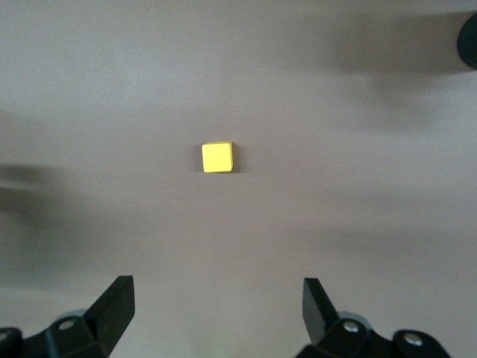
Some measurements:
Prompt: Needed: the hand-frame displacement taking the fingertips to the yellow block. [millimetres]
Response: left: 25 mm, up: 55 mm, forward: 356 mm

